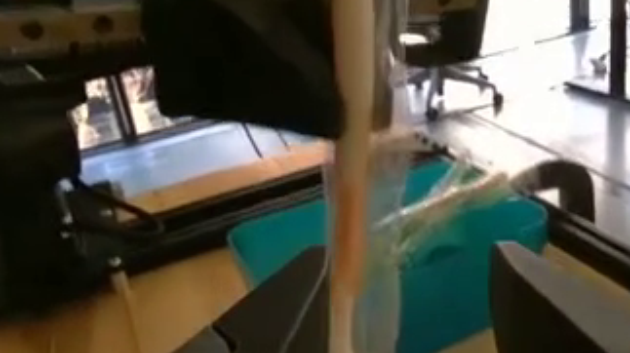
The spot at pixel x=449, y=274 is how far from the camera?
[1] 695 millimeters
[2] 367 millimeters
2
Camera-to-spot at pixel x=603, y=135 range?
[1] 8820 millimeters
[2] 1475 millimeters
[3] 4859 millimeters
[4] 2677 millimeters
4
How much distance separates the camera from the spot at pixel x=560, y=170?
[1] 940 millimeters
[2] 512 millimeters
2
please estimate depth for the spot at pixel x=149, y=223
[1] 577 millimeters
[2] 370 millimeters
1
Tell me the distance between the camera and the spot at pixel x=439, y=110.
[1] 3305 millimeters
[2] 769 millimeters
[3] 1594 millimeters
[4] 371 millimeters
1
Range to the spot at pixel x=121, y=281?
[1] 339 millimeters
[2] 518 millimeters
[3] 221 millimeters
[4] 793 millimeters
2
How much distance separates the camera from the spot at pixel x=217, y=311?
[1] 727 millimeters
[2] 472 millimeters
2
